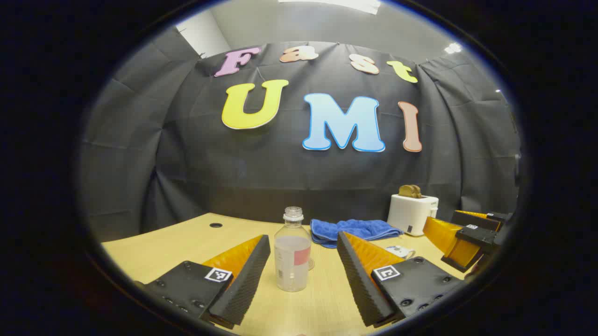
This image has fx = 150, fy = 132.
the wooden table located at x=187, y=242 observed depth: 0.328 metres
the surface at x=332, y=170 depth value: 0.607 metres
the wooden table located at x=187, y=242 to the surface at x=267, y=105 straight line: 0.724 metres
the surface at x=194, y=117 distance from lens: 0.679 metres
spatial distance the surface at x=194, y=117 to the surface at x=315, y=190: 0.833 metres
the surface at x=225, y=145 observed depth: 0.653 metres
